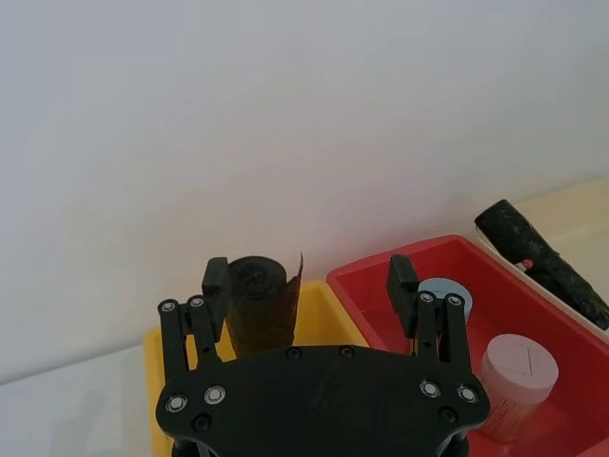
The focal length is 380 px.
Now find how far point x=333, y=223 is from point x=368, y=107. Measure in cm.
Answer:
Approximately 13.0 cm.
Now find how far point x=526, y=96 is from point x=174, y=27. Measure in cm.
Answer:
Approximately 40.2 cm.
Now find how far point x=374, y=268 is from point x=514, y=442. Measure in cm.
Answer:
Approximately 20.7 cm.
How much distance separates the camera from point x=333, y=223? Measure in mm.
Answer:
Approximately 424 mm.
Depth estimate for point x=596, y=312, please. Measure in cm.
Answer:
Approximately 36.8 cm.
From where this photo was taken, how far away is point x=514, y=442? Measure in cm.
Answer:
Approximately 33.0 cm.
